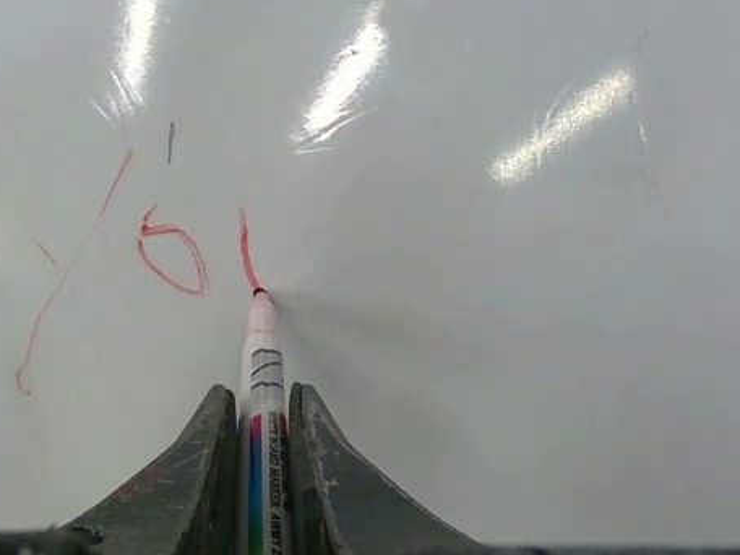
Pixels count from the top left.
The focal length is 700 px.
please estimate depth for the spot at pixel 417,351
In meters, please. A rough figure will do. Leave out the unit.
0.20
So how far is the spot at pixel 315,192 from the spot at pixel 417,351? In meters, please. A rough figure will do. Leave out the unit.
0.05
Say the depth of the spot at pixel 352,130. In meters, please. A rough figure will do. Leave out the unit.
0.18
What is the true 3D distance from the spot at pixel 352,130 to the spot at pixel 408,385? In meters, please. A rough figure will do. Leave out the unit.
0.07
Is distance camera to the spot at pixel 315,192 smaller than 0.4 m? True or false?
True
